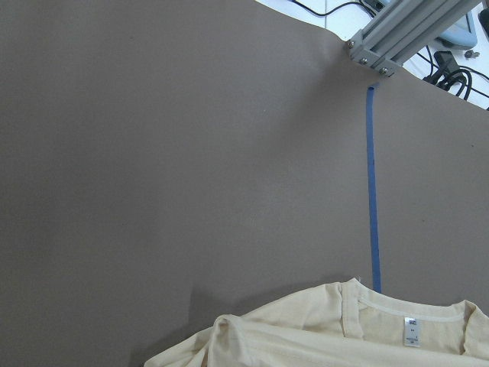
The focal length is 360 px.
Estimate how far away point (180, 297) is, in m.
0.270
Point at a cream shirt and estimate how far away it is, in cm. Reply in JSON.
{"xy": [335, 324], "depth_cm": 31.2}
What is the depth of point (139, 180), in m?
0.287
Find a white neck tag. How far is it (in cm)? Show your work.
Pixel: (411, 324)
Edge pixels: (412, 318), (412, 345)
Apparent span = 345 - 318 = 27 px
Real span ~ 2.5 cm
Depth = focal length * real span / apparent span = 360 * 2.5 / 27 = 33.3 cm
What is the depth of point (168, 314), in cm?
26.2
